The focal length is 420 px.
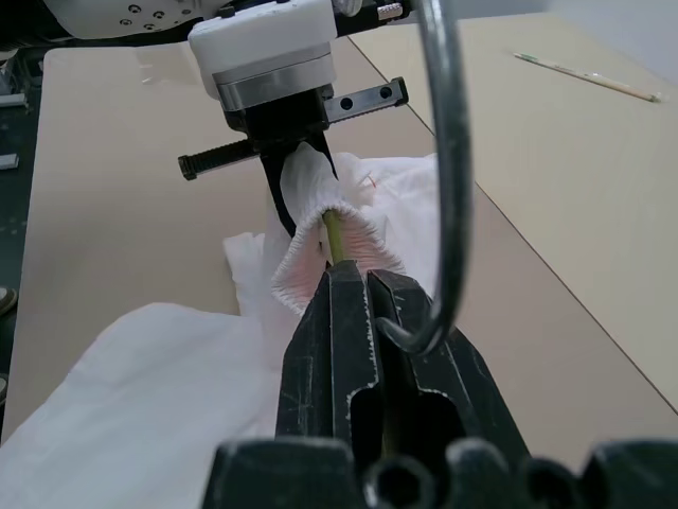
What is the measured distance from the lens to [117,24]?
23.2cm

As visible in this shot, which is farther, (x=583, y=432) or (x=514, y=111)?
(x=514, y=111)

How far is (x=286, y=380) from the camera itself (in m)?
0.062

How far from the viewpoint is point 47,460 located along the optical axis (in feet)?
0.733

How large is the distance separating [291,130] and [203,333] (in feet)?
0.513

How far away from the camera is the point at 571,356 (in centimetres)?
29.3

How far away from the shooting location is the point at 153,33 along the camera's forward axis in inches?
9.49

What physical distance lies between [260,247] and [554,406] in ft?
0.755

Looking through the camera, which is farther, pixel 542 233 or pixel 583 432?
pixel 542 233

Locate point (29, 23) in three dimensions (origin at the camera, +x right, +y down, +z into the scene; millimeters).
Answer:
(-172, -129, 233)

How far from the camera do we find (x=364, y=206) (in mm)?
327

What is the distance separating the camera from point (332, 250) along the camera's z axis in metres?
0.135

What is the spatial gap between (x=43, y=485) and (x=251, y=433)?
10.8cm

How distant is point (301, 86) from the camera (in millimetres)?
146

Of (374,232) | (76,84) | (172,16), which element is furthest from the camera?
(76,84)

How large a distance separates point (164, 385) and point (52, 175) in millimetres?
254

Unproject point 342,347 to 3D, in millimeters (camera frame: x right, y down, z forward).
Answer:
(1, 14, 64)

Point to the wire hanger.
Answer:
(451, 158)
